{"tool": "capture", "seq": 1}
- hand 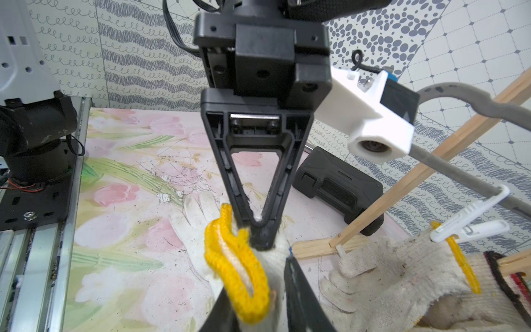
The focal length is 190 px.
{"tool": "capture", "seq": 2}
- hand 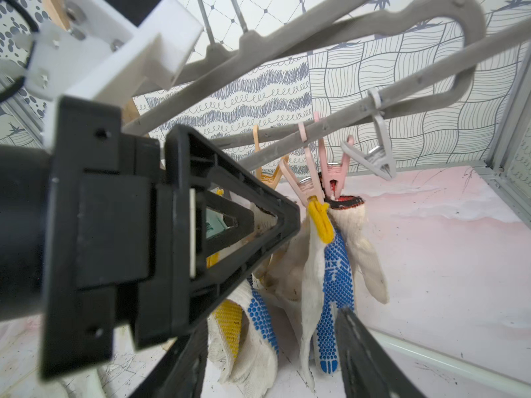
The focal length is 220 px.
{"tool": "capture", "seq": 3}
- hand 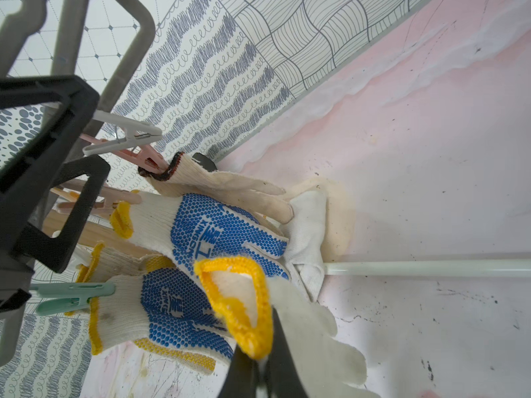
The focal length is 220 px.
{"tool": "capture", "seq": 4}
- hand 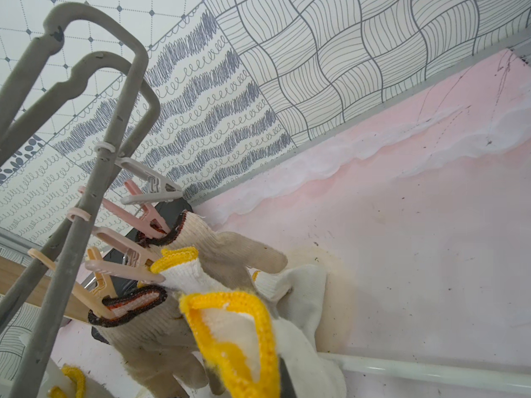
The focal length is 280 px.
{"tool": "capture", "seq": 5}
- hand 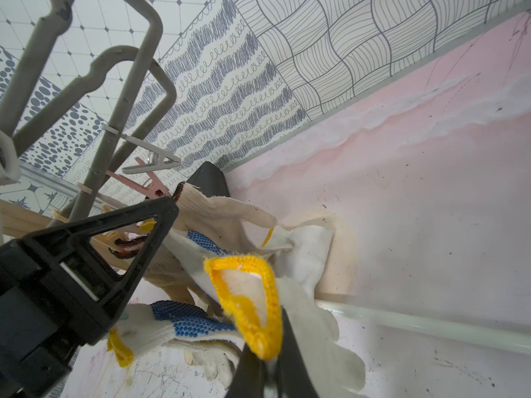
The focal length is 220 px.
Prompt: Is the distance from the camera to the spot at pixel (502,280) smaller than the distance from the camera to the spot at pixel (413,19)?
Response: yes

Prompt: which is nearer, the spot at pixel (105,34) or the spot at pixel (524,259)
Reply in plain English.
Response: From the camera's viewpoint, the closer of the spot at pixel (105,34) and the spot at pixel (524,259) is the spot at pixel (524,259).

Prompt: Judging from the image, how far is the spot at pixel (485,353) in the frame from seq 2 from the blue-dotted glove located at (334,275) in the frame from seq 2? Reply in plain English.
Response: The actual distance between the spot at pixel (485,353) in the frame from seq 2 and the blue-dotted glove located at (334,275) in the frame from seq 2 is close to 8.3 inches.

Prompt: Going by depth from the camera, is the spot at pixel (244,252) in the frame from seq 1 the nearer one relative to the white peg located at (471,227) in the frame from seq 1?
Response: yes

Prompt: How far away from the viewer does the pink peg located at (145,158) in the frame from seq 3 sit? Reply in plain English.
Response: Along the camera's viewing axis, the pink peg located at (145,158) in the frame from seq 3 is 8.3 inches out.

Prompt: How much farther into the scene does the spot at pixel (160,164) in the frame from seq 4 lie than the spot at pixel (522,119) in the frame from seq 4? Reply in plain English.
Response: The range offset of the spot at pixel (160,164) in the frame from seq 4 beyond the spot at pixel (522,119) in the frame from seq 4 is 10.1 inches.

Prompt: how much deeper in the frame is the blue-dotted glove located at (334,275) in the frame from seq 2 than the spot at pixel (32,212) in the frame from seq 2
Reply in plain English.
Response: The blue-dotted glove located at (334,275) in the frame from seq 2 is farther from the camera than the spot at pixel (32,212) in the frame from seq 2 by 5.8 inches.

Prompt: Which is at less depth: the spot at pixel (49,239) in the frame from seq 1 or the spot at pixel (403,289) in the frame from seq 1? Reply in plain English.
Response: Measured from the camera, the closer of the spot at pixel (49,239) in the frame from seq 1 and the spot at pixel (403,289) in the frame from seq 1 is the spot at pixel (403,289) in the frame from seq 1.

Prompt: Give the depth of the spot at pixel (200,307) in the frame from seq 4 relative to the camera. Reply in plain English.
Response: The distance from the camera to the spot at pixel (200,307) in the frame from seq 4 comes out to 4.2 inches.

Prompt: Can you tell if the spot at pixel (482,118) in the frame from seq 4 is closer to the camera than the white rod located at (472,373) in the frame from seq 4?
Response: no

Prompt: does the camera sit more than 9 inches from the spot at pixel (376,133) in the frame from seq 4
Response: yes

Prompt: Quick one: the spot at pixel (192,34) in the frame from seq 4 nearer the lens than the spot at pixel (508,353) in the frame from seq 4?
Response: no

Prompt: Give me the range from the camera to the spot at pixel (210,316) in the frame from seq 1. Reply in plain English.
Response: Seen from the camera, the spot at pixel (210,316) in the frame from seq 1 lies at a depth of 2.4 inches.

